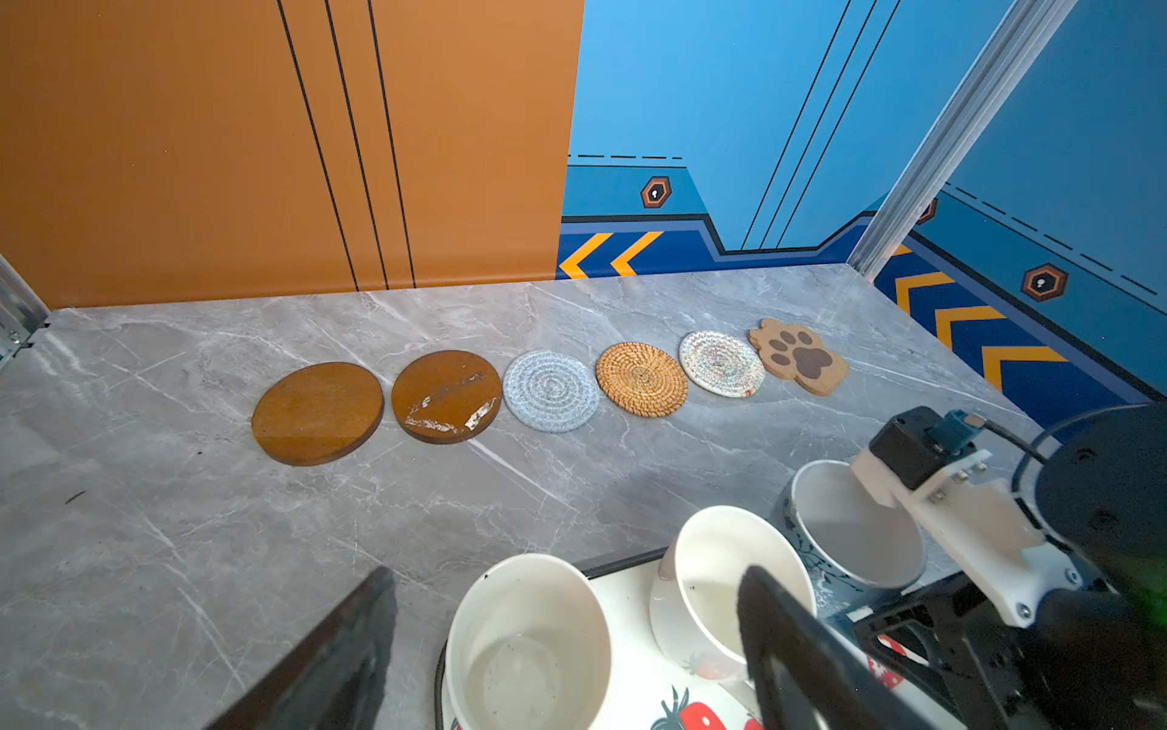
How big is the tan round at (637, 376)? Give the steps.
Real size ≈ 10.7 cm
Edge pixels: (600, 358), (684, 400)
Size in the image = √((684 - 600)² + (400 - 358)²) = 94 px
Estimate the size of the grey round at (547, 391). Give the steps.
Real size ≈ 10.4 cm
Edge pixels: (503, 391), (598, 391)
Size in the image = 598 - 503 = 95 px
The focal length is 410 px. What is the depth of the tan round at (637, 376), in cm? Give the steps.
Depth = focal length × real size / size in the image = 410 × 10.7 / 94 = 46.7 cm
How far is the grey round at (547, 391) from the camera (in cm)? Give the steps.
Depth = focal length × real size / size in the image = 410 × 10.4 / 95 = 44.9 cm
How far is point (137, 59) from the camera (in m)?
0.353
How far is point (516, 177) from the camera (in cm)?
51.0
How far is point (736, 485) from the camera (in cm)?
40.1
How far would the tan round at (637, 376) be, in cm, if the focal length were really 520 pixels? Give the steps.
Depth = focal length × real size / size in the image = 520 × 10.7 / 94 = 59.2 cm
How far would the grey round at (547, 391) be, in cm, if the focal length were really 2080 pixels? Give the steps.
Depth = focal length × real size / size in the image = 2080 × 10.4 / 95 = 227.7 cm
